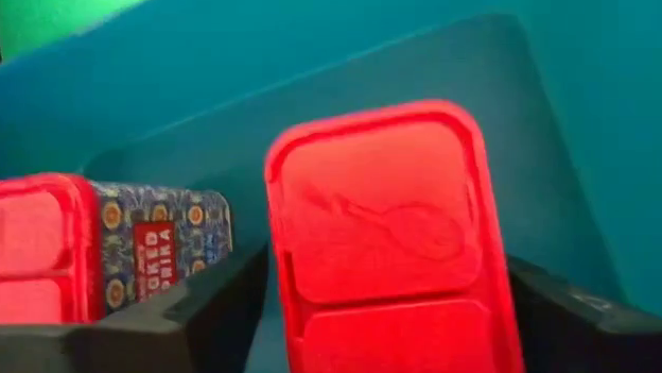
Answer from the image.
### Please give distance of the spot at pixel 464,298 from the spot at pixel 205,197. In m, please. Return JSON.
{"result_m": 0.117}

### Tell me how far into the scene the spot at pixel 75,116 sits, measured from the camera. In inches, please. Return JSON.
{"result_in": 6.0}

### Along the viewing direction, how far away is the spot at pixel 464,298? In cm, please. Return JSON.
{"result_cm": 6.9}

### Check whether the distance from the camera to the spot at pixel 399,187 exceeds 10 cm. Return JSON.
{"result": false}

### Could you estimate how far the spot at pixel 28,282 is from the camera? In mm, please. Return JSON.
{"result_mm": 93}

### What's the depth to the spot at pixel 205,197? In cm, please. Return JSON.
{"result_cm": 15.1}

